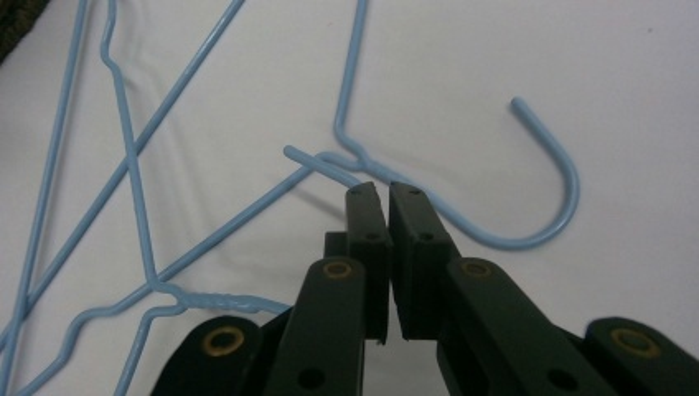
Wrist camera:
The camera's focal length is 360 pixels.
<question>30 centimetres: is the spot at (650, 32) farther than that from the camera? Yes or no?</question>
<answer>no</answer>
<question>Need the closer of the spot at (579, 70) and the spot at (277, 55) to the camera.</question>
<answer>the spot at (579, 70)</answer>
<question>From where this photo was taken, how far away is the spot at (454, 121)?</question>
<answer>15.5 centimetres</answer>
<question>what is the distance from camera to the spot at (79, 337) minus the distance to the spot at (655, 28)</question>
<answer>3.4 centimetres</answer>
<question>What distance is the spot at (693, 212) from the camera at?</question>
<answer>12.5 centimetres</answer>
